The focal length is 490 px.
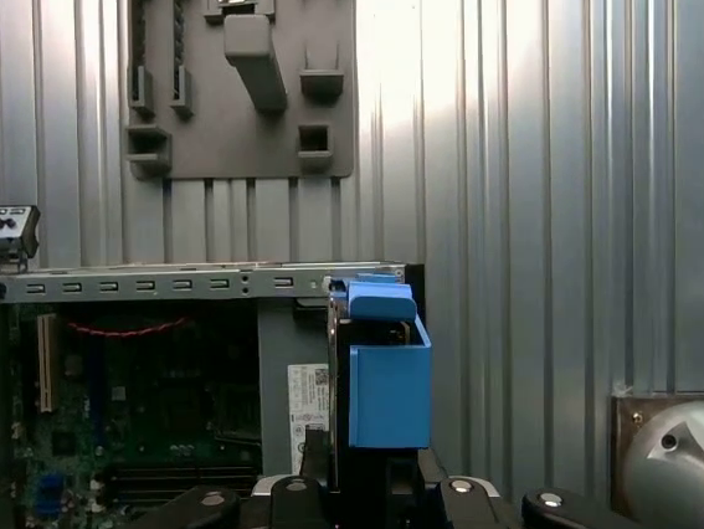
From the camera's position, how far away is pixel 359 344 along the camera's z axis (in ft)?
0.408

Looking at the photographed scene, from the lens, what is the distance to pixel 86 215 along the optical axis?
17.84 inches

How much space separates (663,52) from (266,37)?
391 mm

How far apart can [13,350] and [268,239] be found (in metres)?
0.252

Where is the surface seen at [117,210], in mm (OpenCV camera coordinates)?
(-221, -51, 454)

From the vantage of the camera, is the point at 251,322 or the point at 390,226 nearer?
the point at 251,322

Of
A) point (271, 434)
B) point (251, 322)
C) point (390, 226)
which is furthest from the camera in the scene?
point (390, 226)

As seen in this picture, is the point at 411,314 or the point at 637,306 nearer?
the point at 411,314

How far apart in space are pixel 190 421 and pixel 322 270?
0.791 ft

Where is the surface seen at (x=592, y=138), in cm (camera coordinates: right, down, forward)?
(22.9, -12.0, 47.2)

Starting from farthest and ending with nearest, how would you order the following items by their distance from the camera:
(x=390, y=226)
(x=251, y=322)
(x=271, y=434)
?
1. (x=390, y=226)
2. (x=251, y=322)
3. (x=271, y=434)

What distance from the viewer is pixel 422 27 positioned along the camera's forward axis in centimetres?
46.4

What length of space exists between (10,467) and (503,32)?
60.8 centimetres

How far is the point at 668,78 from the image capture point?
474 mm

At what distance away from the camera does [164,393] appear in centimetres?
43.7

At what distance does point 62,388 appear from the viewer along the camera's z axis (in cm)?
43.3

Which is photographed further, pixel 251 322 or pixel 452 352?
pixel 452 352

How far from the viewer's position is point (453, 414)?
18.43 inches

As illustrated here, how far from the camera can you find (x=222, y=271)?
286 mm

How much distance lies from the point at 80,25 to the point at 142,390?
1.133 feet

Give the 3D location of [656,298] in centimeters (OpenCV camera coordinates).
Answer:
(29.1, 3.3, 47.6)

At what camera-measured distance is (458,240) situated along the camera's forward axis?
1.530 feet

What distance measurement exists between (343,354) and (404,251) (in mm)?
345
